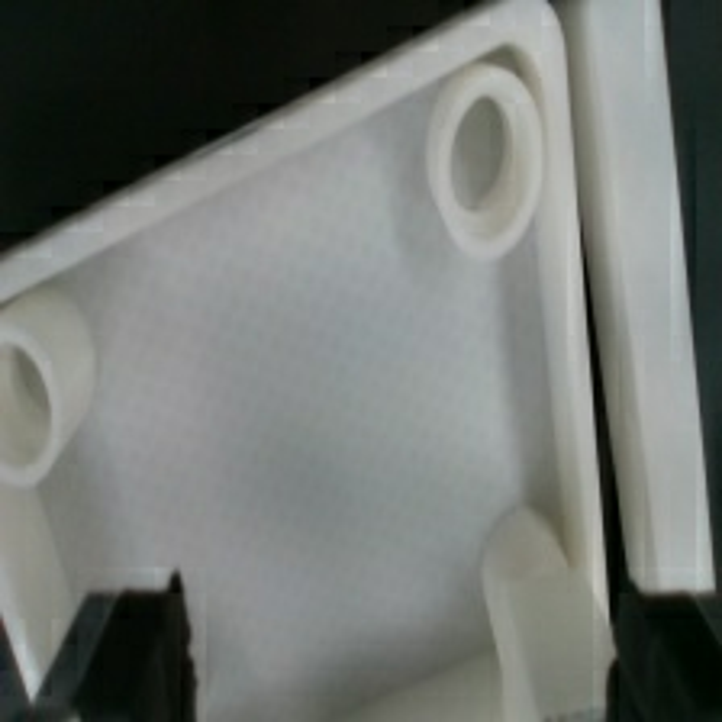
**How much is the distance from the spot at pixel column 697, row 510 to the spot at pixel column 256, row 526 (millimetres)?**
171

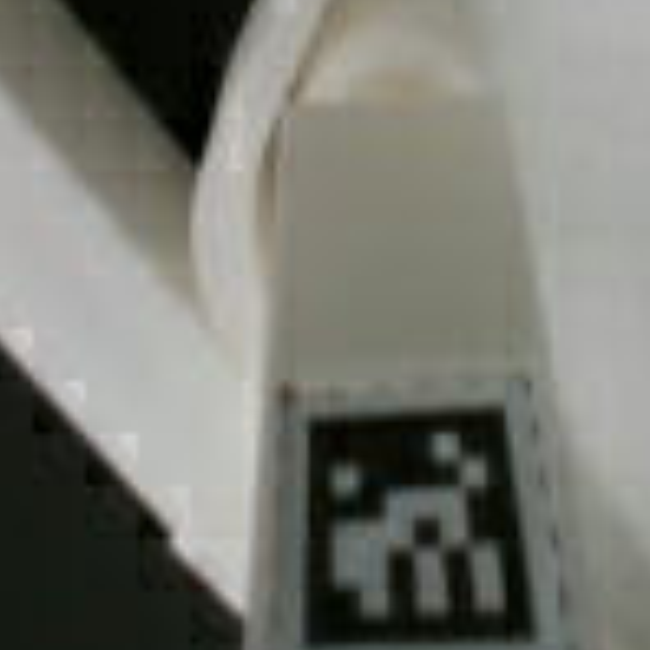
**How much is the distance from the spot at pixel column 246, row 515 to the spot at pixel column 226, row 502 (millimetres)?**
3

